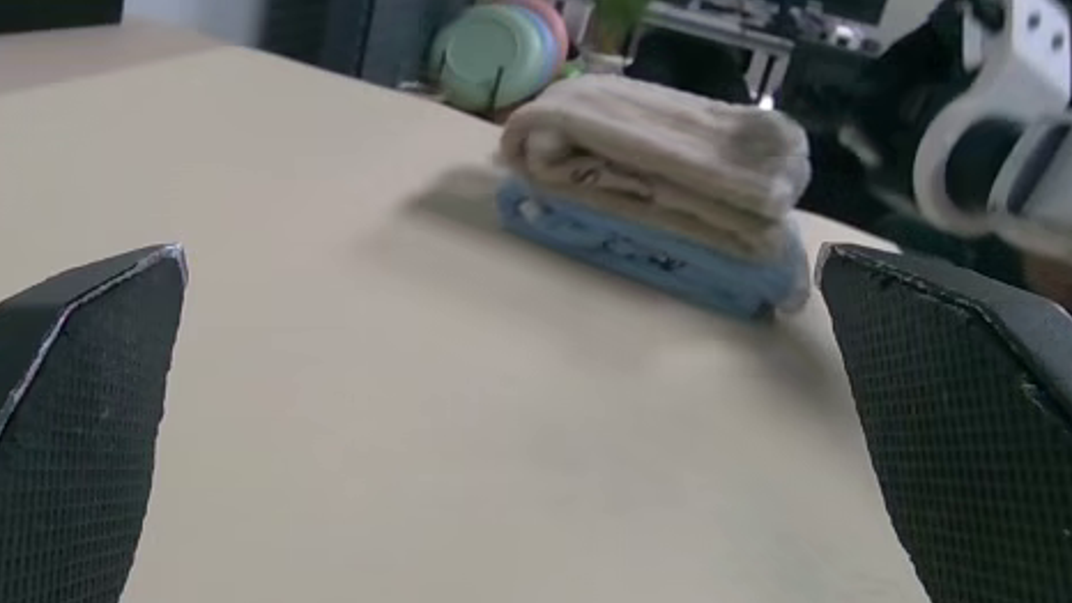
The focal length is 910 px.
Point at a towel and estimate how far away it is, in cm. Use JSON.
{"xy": [711, 171], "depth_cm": 45.5}
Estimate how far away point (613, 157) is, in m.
0.478
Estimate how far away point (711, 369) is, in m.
0.399
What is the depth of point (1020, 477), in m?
0.068
